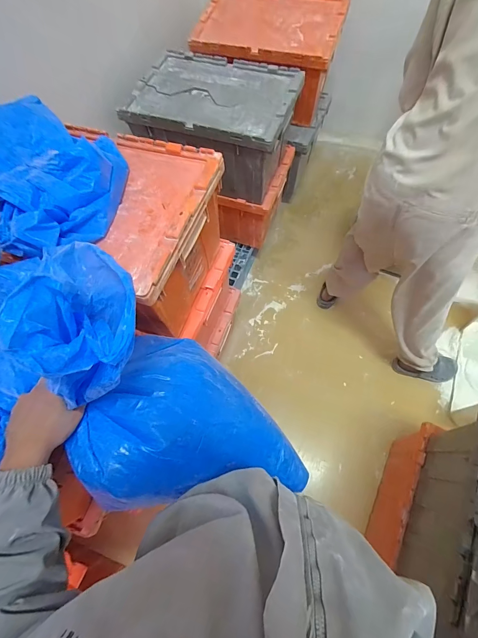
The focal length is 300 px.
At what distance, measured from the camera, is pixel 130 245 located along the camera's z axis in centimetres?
65.3

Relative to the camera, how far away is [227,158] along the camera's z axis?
1156 millimetres

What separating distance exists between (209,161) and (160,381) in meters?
0.523

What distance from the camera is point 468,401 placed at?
1.347 meters

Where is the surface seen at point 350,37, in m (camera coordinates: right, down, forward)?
(0.678, -1.713, 1.856)

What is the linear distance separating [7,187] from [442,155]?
89.1 centimetres

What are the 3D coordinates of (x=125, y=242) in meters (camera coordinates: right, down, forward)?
(-0.243, -0.165, 0.653)

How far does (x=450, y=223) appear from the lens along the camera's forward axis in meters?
0.701

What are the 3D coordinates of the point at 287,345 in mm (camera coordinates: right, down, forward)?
(243, 133, 1543)

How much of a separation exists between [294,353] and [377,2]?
2.003 meters

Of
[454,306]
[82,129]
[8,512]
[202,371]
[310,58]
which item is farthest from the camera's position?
[454,306]

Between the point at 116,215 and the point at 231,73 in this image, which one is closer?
the point at 116,215

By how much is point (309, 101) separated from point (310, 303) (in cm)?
95.9

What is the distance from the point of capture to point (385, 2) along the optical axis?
1.677m

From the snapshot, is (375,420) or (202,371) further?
(375,420)

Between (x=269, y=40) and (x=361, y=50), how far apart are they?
2.988 ft

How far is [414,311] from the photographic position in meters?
1.050

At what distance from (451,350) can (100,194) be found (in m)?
1.643

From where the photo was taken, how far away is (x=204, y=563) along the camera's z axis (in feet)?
0.797

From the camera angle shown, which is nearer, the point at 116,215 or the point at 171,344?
the point at 171,344

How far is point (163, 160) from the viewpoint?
2.449ft

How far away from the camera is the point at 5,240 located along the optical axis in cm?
59.8

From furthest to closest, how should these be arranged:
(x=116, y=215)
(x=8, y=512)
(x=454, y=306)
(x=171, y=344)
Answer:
(x=454, y=306) > (x=116, y=215) > (x=171, y=344) > (x=8, y=512)
